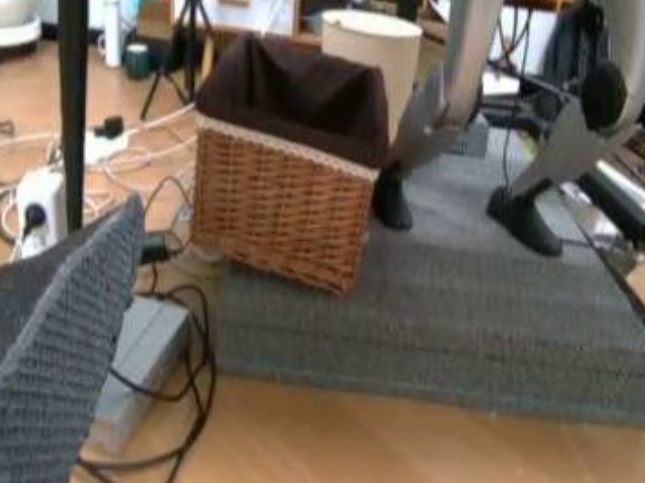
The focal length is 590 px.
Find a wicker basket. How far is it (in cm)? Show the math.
Location: (280, 206)
Edge pixels: (196, 181), (365, 233)
Apparent span = √((365 − 196)² + (233 − 181)²) = 177 px
Physical span ≈ 28.6 cm
Depth = focal length × physical span ÷ apparent span = 590 × 28.6 ÷ 177 = 95.3 cm
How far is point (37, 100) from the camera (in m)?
1.920
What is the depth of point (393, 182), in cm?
126.0
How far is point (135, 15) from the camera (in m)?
2.335
